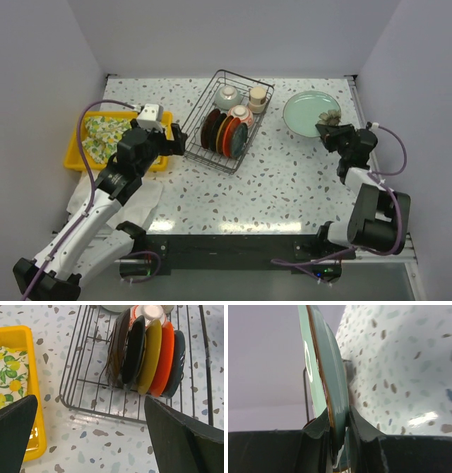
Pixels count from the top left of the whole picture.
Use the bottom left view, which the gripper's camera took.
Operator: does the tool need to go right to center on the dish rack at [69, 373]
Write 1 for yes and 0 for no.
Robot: 0
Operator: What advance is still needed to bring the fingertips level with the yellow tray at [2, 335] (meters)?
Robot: 0.211
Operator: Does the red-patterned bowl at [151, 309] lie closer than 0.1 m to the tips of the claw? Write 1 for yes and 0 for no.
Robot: 0
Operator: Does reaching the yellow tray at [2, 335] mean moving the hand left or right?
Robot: left
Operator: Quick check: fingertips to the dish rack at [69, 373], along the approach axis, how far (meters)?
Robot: 0.185
